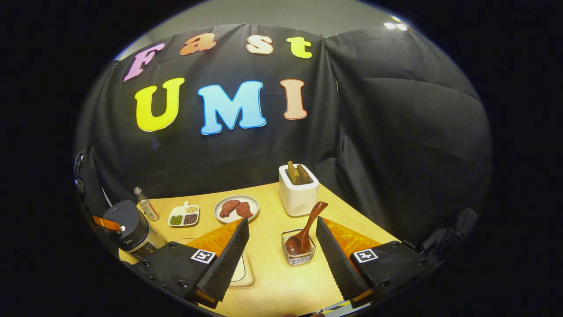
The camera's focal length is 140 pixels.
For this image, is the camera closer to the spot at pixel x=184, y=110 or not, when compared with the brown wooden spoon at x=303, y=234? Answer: Nope
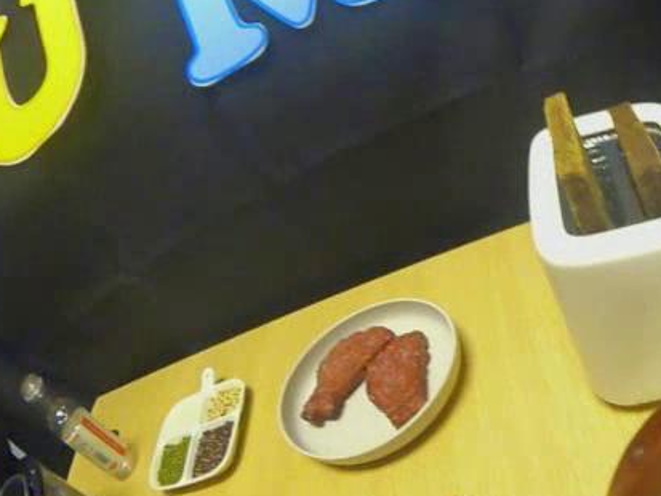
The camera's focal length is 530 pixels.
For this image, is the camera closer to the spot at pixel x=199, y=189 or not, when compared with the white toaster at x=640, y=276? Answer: Nope
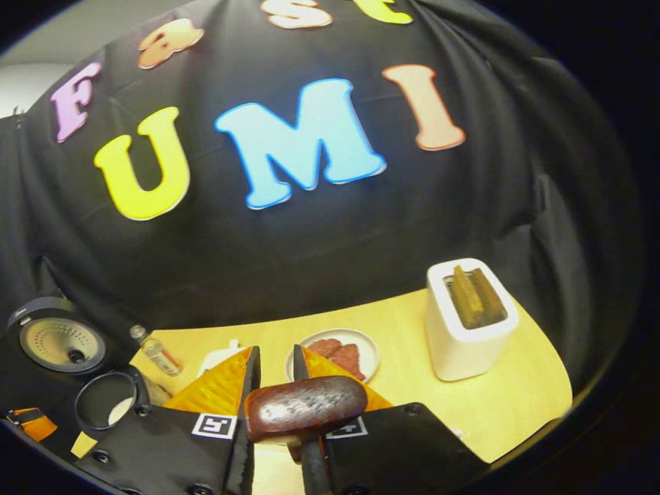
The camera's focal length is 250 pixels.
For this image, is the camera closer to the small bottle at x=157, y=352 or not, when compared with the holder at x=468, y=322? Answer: Nope
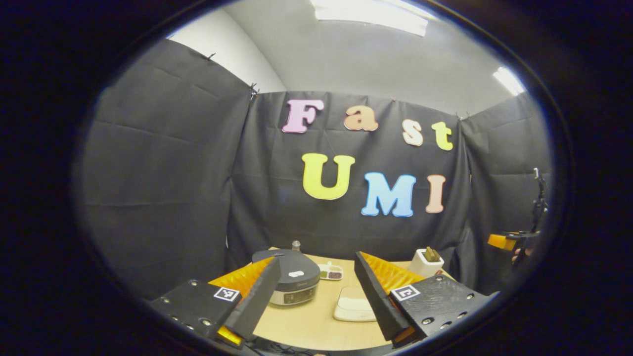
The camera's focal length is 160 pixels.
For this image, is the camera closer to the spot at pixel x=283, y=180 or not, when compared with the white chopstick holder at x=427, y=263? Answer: Nope
